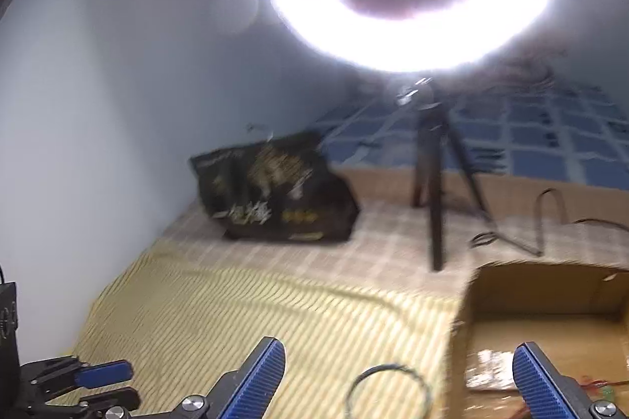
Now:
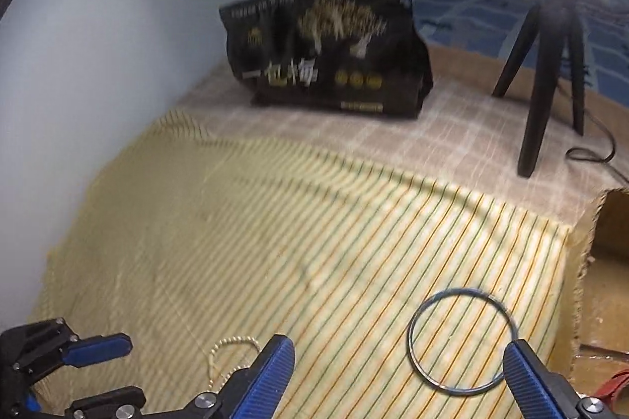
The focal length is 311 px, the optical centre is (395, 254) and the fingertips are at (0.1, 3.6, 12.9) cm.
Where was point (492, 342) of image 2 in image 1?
[410, 400]
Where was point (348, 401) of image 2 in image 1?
out of view
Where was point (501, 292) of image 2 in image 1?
[415, 363]
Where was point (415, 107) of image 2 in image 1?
[345, 232]
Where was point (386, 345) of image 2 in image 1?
[332, 411]
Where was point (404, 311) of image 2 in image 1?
[342, 387]
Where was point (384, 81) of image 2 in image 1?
[317, 215]
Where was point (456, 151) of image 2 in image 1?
[379, 262]
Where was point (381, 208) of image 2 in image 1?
[322, 316]
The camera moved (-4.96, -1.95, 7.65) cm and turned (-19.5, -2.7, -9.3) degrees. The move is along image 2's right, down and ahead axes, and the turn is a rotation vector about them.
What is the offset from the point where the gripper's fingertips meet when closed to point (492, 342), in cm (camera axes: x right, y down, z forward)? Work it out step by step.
In image 1: (410, 400)
Lens distortion: too large to triangulate
Estimated depth ≈ 18.3 cm
Right of the camera ≈ 6.1 cm
Down from the camera ≈ 5.5 cm
Offset = (right, down, depth) - fingertips = (6.1, 5.5, 18.3) - (0.1, 3.6, 12.9) = (6.0, 1.9, 5.4) cm
Between the fingers? no
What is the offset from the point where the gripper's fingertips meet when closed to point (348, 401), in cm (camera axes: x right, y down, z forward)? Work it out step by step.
In image 1: out of view, so can't triangulate
Estimated depth ≈ 17.3 cm
Right of the camera ≈ -2.9 cm
Down from the camera ≈ 9.0 cm
Offset = (right, down, depth) - fingertips = (-2.9, 9.0, 17.3) - (0.1, 3.6, 12.9) = (-3.0, 5.4, 4.4) cm
Between the fingers? no
